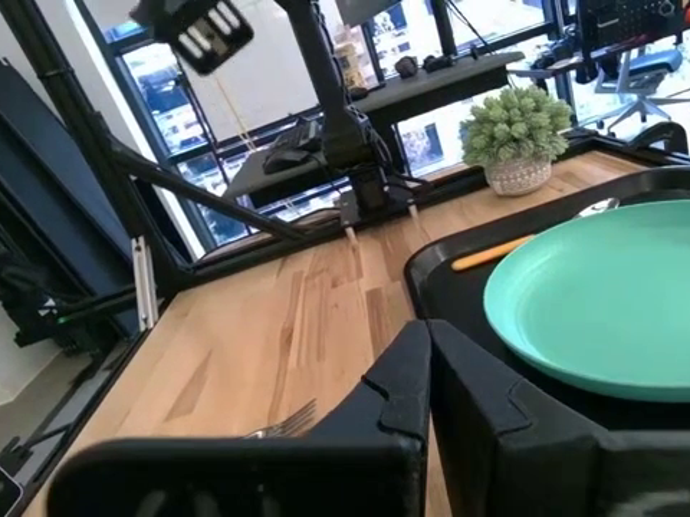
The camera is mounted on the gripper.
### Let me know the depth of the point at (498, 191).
The depth is 0.67 meters.

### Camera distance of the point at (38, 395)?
Roughly 2.92 meters.

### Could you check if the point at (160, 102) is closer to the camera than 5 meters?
yes

